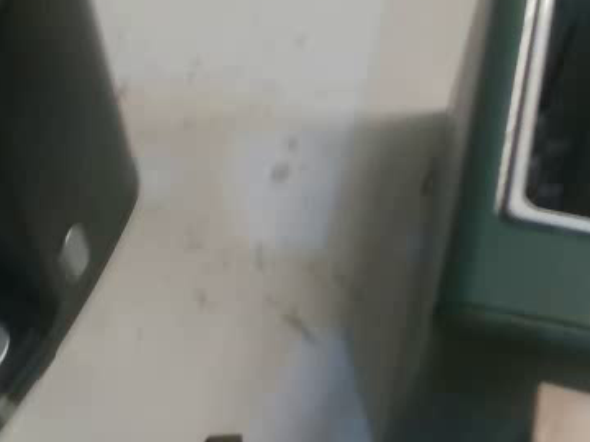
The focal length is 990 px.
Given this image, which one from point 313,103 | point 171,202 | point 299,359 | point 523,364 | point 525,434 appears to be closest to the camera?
point 523,364

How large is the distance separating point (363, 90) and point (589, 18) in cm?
15.3

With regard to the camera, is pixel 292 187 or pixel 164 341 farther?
pixel 292 187

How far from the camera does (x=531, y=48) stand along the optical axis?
1.247 ft

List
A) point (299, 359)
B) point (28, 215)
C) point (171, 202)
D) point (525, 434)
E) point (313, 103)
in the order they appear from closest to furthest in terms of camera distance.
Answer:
point (525, 434) → point (28, 215) → point (299, 359) → point (171, 202) → point (313, 103)

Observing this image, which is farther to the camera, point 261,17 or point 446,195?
point 261,17

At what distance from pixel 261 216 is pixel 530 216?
0.204 metres

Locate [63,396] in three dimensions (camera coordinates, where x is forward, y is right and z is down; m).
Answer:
(0.457, -0.108, 0.082)

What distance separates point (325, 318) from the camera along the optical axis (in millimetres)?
484

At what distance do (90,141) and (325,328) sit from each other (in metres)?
0.143

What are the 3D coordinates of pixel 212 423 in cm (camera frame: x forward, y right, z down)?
(45.4, -3.8, 9.4)

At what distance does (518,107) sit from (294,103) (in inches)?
8.18

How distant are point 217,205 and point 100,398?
0.120 m

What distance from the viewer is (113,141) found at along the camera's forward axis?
469 millimetres

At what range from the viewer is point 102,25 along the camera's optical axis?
1.900 feet

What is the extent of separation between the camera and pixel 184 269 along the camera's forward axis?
49.6 centimetres

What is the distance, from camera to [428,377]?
35.0 cm

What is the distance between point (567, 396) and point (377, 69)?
29.4cm

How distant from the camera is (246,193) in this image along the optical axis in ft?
1.712

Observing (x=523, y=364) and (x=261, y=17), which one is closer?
(x=523, y=364)

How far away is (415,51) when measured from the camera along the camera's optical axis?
0.577 metres

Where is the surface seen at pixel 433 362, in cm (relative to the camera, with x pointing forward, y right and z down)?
(33.9, 4.8, 4.9)

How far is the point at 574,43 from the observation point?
0.449 m
